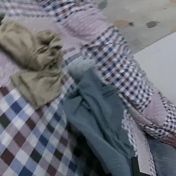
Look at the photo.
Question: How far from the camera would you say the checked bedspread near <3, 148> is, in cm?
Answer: approximately 24.4 cm

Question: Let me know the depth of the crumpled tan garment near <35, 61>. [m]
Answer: approximately 0.401 m

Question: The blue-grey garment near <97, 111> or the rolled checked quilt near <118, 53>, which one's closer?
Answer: the blue-grey garment

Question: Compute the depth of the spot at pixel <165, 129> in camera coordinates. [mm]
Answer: approximately 1192 mm

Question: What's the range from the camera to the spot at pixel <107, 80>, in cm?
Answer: approximately 104.8 cm

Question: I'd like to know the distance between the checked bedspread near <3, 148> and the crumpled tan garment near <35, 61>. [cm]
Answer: approximately 23.7 cm

